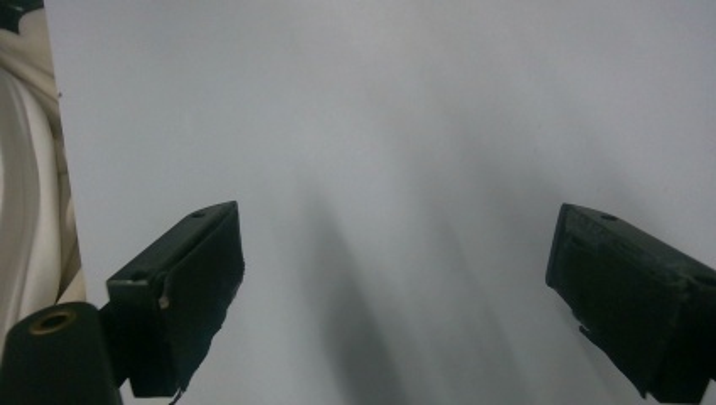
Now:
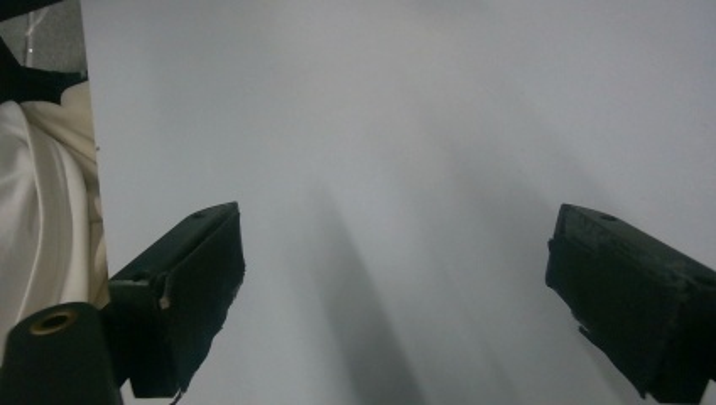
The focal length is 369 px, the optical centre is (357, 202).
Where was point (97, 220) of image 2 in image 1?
[65, 171]
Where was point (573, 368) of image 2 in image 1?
[569, 373]
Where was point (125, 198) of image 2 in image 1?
[94, 156]
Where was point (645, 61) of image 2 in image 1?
[692, 33]
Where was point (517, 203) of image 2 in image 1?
[528, 191]
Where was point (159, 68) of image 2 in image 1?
[129, 0]
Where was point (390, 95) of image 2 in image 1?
[397, 54]
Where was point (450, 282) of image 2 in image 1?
[448, 274]
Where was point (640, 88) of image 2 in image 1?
[681, 66]
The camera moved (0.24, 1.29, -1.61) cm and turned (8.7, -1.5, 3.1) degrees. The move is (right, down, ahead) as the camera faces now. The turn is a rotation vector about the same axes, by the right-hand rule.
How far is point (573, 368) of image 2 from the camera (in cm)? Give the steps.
In image 1: (569, 373)
Lens distortion: small
Without the rotation = (569, 373) rotated by (-8.7, 1.5, -3.1) degrees = (613, 437)
Parallax in y = 437 - 368 = 69 px
Pixels from centre = 437 - 202 = 235 px
Depth = (focal length * move down - pixels from centre * move ahead) / parallax = (369 * 1.29 - 235 * (-1.61)) / 69 = (476.01 - (-378.35)) / 69 = 854.36 / 69 = 12.4 cm
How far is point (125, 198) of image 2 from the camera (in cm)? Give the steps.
In image 1: (94, 156)
Lens distortion: small
Without the rotation = (94, 156) rotated by (-8.7, 1.5, -3.1) degrees = (109, 226)
Parallax in y = 226 - 198 = 28 px
Pixels from centre = 226 - 202 = 24 px
Depth = (focal length * move down - pixels from centre * move ahead) / parallax = (369 * 1.29 - 24 * (-1.61)) / 28 = (476.01 - (-38.64)) / 28 = 514.65 / 28 = 18.4 cm
